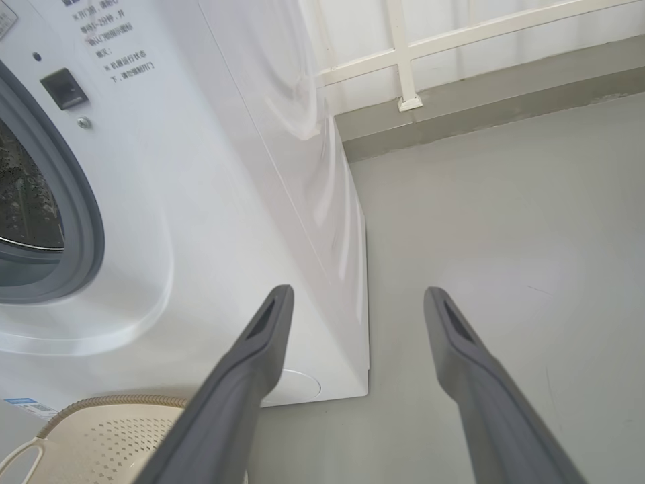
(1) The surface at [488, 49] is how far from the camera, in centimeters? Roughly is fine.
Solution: Approximately 91 cm.
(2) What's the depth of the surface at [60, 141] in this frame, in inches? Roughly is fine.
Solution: Approximately 10 in.
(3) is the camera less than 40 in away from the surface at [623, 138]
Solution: Yes.
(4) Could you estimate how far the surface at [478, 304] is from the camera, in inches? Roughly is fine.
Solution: Approximately 19 in.
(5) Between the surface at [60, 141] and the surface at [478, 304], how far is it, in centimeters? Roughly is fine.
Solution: Approximately 53 cm.
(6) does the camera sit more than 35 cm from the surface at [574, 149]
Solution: Yes.
